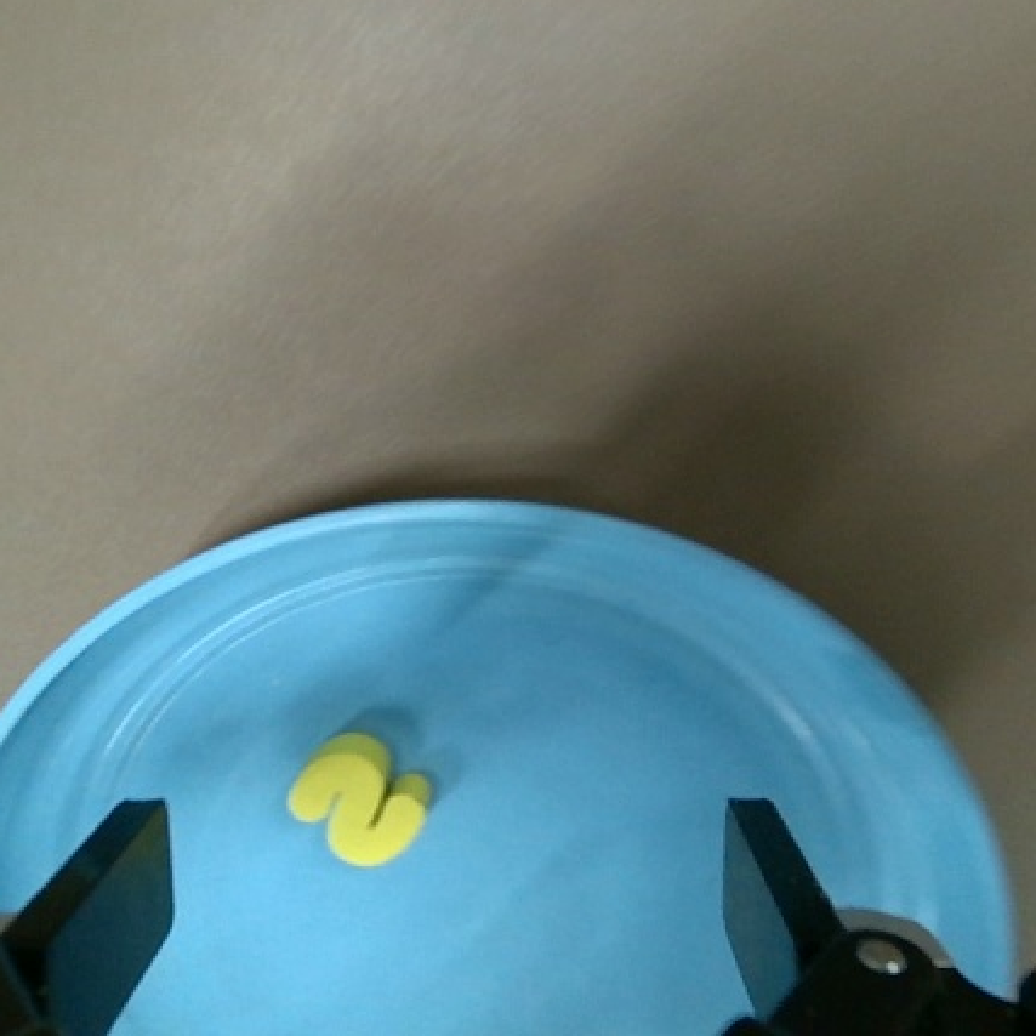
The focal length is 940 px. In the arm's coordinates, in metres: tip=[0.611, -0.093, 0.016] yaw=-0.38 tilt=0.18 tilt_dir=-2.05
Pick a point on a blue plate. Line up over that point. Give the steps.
Blue plate: pixel (590, 682)
Where the gripper would land: (458, 758)
Offset right in the picture ≈ 0.026 m
Offset up in the picture ≈ 0.016 m
Picture right, in the arm's axes = (cos(yaw), sin(yaw)) = (cos(-0.38), sin(-0.38)) = (0.929, -0.371)
Picture up, in the arm's axes = (-sin(yaw), cos(yaw)) = (0.371, 0.929)
Move = offset right · picture right + offset up · picture up = 0.026 · (0.929, -0.371) + 0.016 · (0.371, 0.929) = (0.030, 0.005) m
New position = tip + move = (0.611, -0.093) + (0.030, 0.005) = (0.641, -0.088) m
Length of the move = √(0.030² + 0.005²) = 0.030 m
Lined up before the move (within 0.02 m)? 0.030 ≥ 0.02, so no
